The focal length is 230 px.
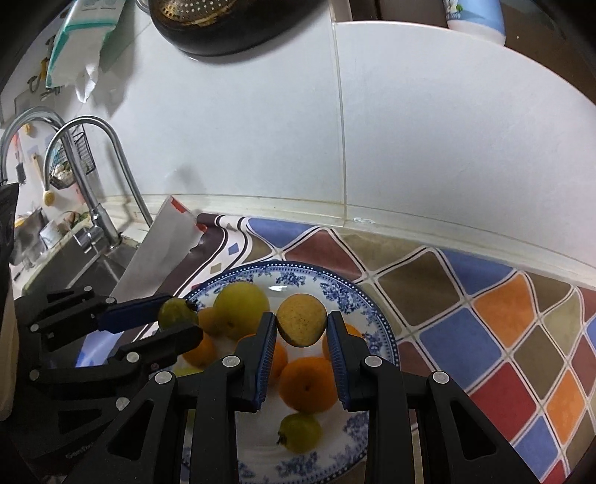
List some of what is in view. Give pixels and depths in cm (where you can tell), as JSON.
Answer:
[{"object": "yellow speckled fruit", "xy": [301, 324], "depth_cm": 11.1}, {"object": "blue-and-white plate", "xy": [357, 293], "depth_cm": 20.2}, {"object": "faucet", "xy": [93, 208]}, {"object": "black pan", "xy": [223, 29]}, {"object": "colourful diamond-patterned mat", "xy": [502, 335]}, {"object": "green fruit", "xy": [174, 311], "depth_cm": 12.8}]

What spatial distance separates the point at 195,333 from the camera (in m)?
0.117

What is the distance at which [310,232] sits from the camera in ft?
0.772

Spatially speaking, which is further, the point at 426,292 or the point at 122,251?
the point at 122,251

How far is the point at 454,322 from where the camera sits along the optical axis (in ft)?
0.574

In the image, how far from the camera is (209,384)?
2.50 inches

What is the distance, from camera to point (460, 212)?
0.180m

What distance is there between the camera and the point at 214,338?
0.593 ft

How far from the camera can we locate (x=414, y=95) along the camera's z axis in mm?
134

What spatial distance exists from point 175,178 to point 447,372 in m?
0.421

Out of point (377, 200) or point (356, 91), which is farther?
point (377, 200)

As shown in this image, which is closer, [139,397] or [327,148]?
[139,397]

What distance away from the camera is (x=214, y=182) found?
0.931ft

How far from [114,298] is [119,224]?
18.93 inches

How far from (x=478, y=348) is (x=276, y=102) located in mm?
297

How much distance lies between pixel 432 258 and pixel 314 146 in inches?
6.06

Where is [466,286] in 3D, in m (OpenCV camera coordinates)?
(0.162, 0.030, 0.183)

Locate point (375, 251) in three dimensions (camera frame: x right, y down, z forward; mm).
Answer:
(72, -4, 217)
